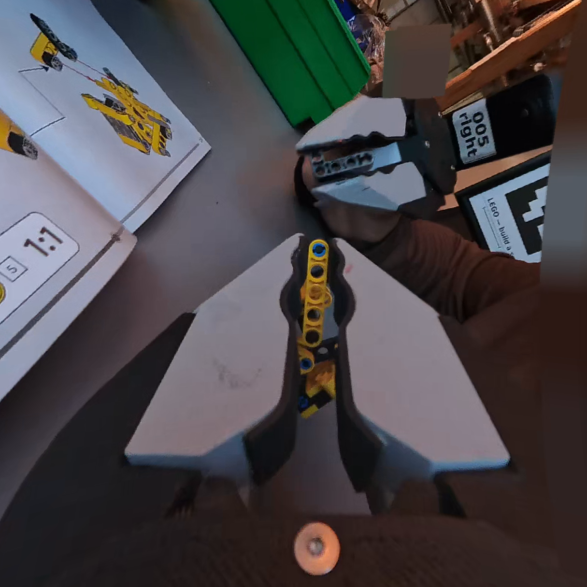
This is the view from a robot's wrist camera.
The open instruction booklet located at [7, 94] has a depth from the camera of 5.4 inches.
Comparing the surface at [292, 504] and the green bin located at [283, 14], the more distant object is the green bin located at [283, 14].
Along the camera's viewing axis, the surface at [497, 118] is 10.0 inches out.
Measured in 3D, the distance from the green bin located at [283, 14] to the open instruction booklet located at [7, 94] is 13.2 inches.
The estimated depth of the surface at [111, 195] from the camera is 6.2 inches.
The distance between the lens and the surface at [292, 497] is 6.9 inches.
